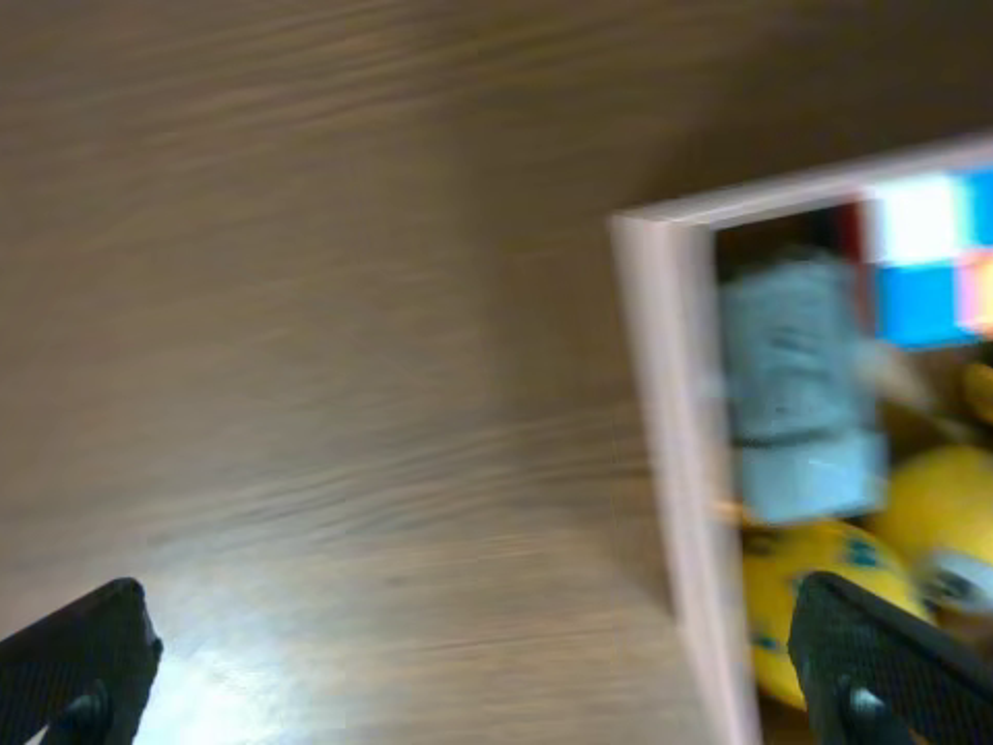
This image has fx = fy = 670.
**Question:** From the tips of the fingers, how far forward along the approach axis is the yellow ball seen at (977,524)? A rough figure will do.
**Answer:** 11 cm more.

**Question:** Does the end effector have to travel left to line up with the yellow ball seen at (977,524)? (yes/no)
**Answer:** no

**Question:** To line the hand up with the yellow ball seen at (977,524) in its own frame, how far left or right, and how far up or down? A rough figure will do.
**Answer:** Shift 17 cm to the right and 7 cm down.

